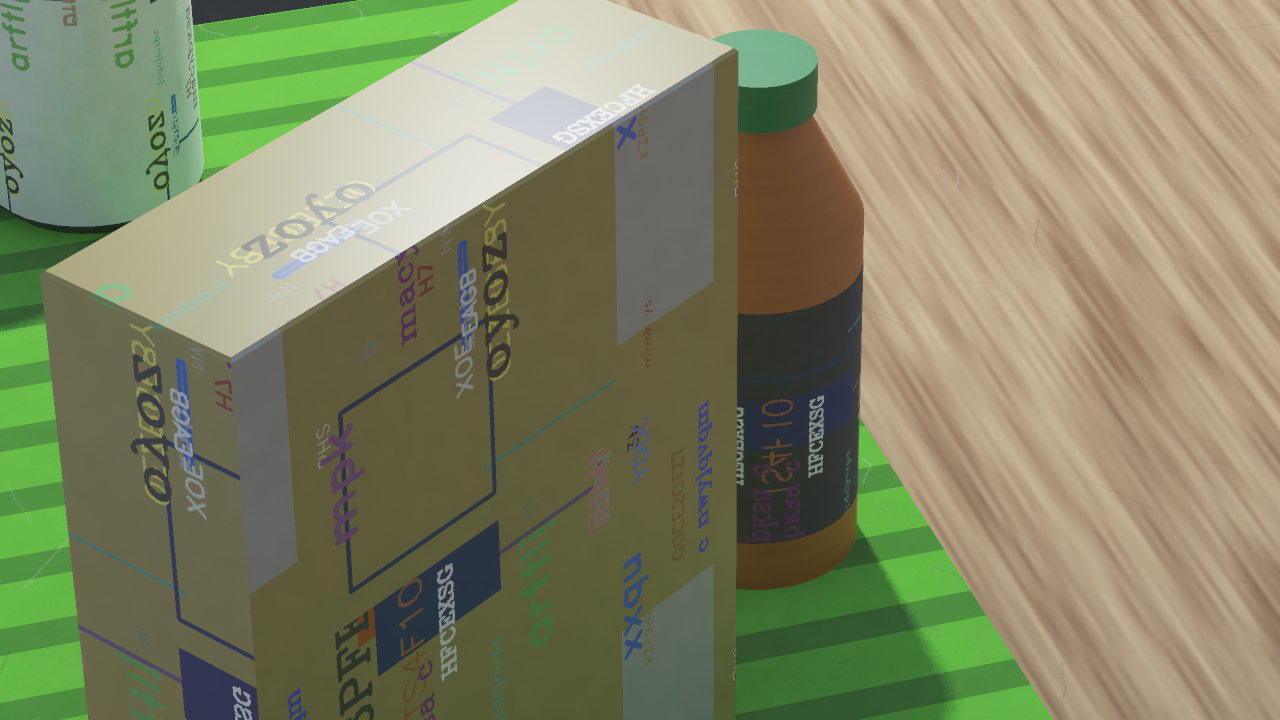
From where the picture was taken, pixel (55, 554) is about 106.2 cm away.
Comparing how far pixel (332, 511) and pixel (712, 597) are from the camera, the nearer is pixel (332, 511).
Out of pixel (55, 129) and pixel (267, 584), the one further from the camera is pixel (55, 129).
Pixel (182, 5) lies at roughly 118.1 cm from the camera.
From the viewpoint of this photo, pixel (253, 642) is 81.7 cm away.
